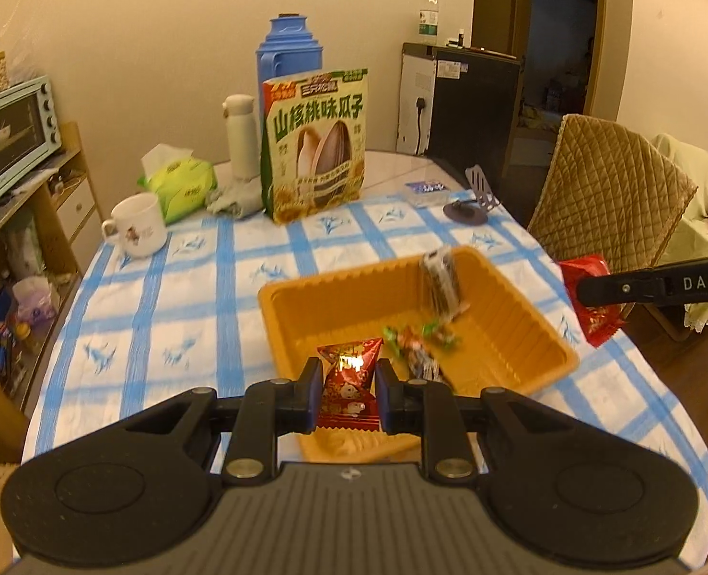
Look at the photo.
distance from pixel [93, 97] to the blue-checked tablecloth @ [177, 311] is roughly 1096 mm
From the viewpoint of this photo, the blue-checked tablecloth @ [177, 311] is 430 mm away.
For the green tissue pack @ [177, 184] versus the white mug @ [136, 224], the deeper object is the green tissue pack.
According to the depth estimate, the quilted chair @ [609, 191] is 731 mm from the camera.
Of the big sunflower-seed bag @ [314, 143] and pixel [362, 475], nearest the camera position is pixel [362, 475].
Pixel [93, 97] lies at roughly 889 mm from the camera.
